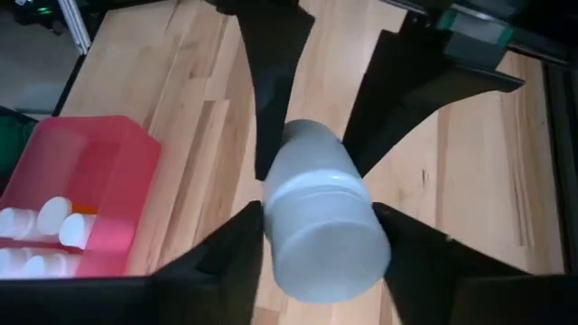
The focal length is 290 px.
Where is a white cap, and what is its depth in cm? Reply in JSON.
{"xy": [75, 229], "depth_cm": 32.4}
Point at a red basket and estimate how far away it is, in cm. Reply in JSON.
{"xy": [88, 159], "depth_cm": 46.4}
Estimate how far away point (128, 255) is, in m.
0.377
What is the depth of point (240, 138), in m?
0.386
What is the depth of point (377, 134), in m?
0.118
